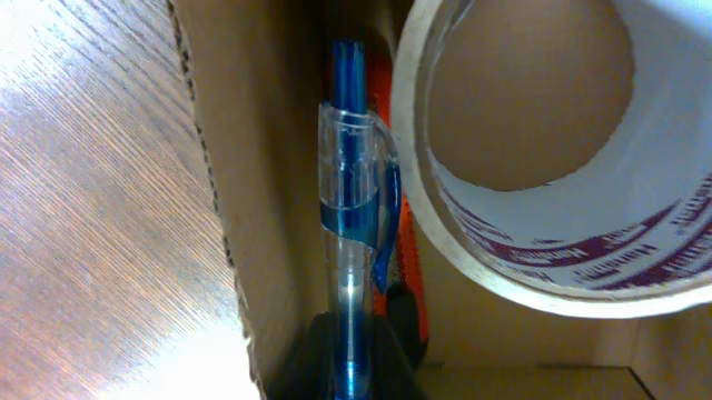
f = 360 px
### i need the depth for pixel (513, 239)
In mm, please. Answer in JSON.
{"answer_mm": 101}

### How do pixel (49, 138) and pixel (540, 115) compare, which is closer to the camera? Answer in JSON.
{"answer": "pixel (540, 115)"}

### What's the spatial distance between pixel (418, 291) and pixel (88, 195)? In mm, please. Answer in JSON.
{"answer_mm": 162}

